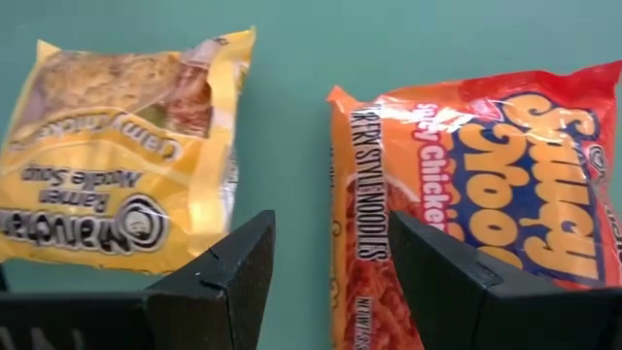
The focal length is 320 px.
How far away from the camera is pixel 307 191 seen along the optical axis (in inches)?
6.53

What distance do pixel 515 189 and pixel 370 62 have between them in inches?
3.82

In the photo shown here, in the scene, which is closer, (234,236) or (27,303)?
(27,303)

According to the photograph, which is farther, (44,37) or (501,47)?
(44,37)

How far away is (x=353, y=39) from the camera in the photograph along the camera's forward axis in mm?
179

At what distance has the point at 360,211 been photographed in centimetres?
14.0

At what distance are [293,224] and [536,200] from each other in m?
0.106

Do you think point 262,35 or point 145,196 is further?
point 262,35

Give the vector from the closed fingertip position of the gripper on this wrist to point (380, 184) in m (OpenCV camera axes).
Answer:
(0.020, -0.015, 0.028)

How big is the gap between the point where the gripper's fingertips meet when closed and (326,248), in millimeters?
54

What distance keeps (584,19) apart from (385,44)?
0.340 ft

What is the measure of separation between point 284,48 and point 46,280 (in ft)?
0.616

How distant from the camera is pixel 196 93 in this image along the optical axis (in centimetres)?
14.6

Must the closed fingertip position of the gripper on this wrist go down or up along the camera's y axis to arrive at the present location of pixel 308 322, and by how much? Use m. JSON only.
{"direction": "down", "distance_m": 0.054}

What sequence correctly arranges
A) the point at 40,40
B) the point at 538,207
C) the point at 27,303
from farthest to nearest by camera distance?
the point at 40,40 > the point at 538,207 > the point at 27,303

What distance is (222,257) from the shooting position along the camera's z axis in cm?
7.1

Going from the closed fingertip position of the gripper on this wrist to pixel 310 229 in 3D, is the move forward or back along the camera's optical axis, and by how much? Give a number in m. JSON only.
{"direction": "forward", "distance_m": 0.053}

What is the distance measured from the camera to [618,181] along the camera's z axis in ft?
0.490

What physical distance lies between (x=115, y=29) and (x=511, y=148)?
0.770ft

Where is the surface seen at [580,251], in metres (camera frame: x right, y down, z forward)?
(0.099, 0.028, 0.113)

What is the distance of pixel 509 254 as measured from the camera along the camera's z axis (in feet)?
0.391

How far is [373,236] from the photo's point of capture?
0.445 feet

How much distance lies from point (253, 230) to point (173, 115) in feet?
0.280

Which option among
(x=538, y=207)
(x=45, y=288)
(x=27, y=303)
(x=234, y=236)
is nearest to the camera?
(x=27, y=303)

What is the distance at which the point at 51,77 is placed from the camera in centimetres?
17.1

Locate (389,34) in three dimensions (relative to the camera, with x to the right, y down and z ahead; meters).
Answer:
(0.045, -0.079, 0.177)

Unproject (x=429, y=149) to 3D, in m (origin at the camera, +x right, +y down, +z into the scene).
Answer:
(0.051, -0.011, 0.134)
